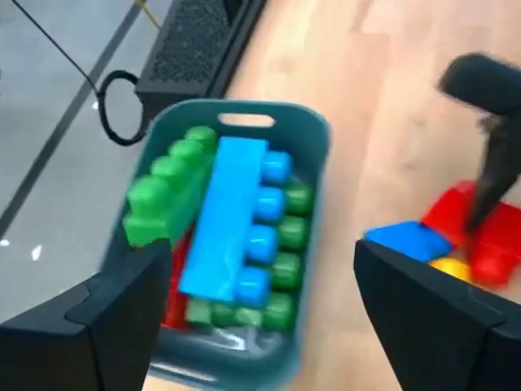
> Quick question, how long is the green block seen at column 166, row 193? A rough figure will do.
11 centimetres
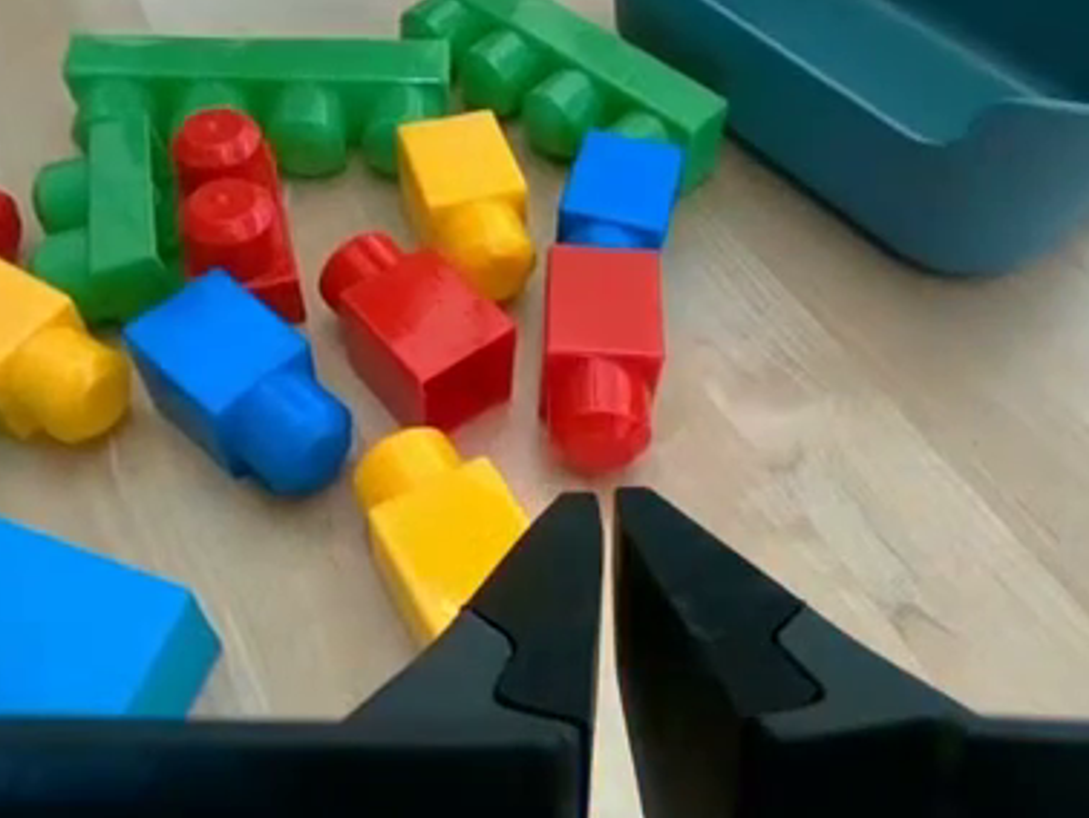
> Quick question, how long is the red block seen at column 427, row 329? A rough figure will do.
6 centimetres
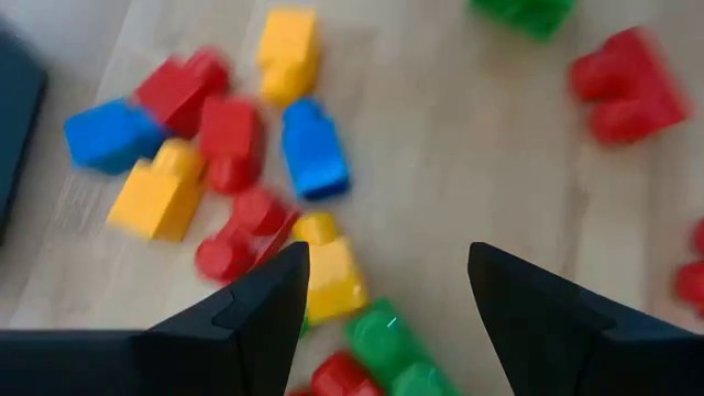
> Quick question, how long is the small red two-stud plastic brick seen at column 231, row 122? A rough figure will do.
6 centimetres
